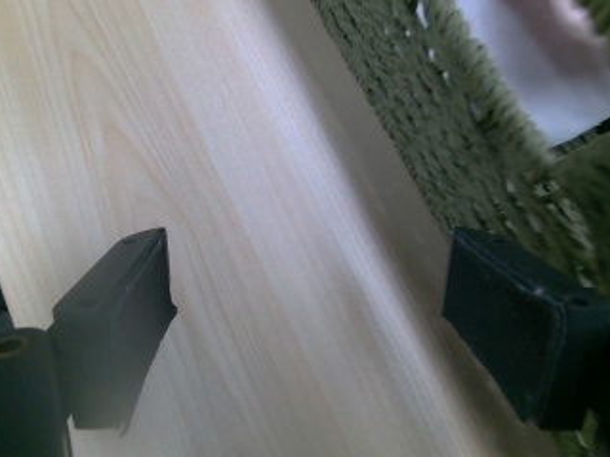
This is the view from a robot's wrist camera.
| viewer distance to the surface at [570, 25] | 151 millimeters. |
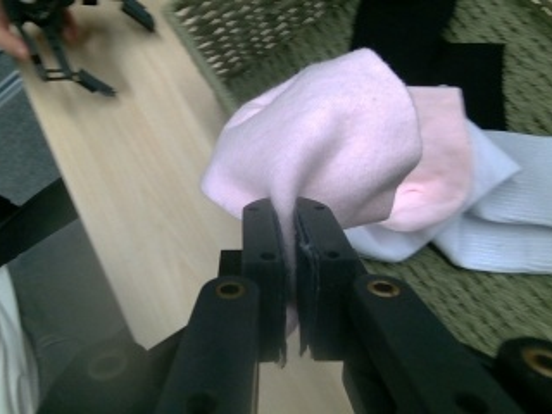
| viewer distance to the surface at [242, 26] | 300 millimeters. |
